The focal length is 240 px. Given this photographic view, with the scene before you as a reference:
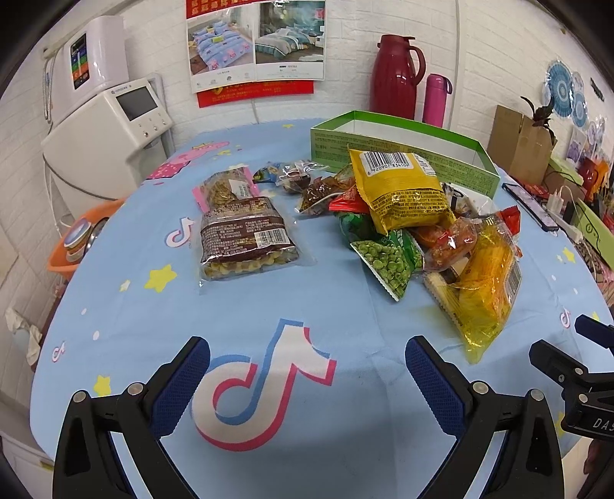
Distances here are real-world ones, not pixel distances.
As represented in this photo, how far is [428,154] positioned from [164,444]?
0.402 m

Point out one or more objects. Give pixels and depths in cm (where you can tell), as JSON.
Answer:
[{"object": "red jug", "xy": [397, 77], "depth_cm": 42.8}, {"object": "white appliance", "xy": [111, 123]}, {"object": "brown cereal bag", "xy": [246, 234], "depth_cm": 20.8}, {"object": "green pea packet", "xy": [388, 261], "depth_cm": 18.3}, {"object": "orange-yellow packet", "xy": [487, 292], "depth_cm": 12.8}, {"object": "yellow bag", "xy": [399, 188], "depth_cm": 17.3}]

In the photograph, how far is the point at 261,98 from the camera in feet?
1.879

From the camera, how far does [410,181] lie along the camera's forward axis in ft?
0.571

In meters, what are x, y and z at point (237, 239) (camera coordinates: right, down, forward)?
(-0.063, -0.027, 0.203)

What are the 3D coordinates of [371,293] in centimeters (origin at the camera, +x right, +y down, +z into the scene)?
(5.3, 1.9, 19.3)

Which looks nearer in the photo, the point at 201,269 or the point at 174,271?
the point at 201,269

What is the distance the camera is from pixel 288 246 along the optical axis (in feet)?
0.683

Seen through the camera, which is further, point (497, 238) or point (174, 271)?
point (174, 271)

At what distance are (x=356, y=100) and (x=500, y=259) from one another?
679mm

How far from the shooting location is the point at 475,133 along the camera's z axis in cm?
60.9

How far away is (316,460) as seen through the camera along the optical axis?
0.365 ft

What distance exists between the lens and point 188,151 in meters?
0.510

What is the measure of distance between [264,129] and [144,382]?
64.3 cm

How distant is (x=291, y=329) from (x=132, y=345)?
0.489ft

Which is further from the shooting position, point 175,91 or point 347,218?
point 175,91

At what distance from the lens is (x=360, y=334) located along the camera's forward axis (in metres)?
0.169

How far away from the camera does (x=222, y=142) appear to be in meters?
0.524
